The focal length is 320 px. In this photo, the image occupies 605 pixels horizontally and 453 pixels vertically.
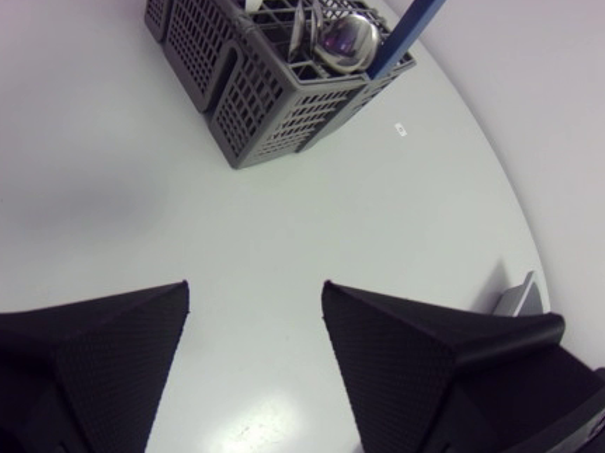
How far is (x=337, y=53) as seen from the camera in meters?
0.165

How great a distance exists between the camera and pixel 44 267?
0.168 metres

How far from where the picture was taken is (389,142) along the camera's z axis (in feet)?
1.213

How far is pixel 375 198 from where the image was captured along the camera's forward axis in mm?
330

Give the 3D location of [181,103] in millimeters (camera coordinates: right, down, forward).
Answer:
(-106, -110, 255)

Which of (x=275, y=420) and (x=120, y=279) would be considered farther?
(x=275, y=420)

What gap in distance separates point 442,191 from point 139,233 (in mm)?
363

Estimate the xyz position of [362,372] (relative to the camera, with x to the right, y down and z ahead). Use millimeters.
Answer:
(19, 43, 86)

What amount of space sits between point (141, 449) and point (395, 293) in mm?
276

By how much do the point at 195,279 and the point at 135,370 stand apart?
0.154 metres

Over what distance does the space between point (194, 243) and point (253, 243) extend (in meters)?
0.047

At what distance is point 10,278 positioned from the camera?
15.2 centimetres

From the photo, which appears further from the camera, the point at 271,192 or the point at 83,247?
the point at 271,192

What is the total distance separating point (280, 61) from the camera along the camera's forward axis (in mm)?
160

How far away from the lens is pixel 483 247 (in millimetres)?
417

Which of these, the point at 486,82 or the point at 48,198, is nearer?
the point at 48,198

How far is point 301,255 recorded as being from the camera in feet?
0.883

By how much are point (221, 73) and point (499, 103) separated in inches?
21.18

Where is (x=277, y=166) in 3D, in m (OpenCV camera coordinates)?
(-0.022, -0.054, 0.282)

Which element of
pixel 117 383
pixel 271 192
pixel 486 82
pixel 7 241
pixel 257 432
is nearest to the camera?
pixel 117 383

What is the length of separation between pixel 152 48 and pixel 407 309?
0.317 m

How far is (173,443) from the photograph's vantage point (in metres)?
0.178

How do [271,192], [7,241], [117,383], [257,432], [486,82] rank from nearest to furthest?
[117,383]
[7,241]
[257,432]
[271,192]
[486,82]
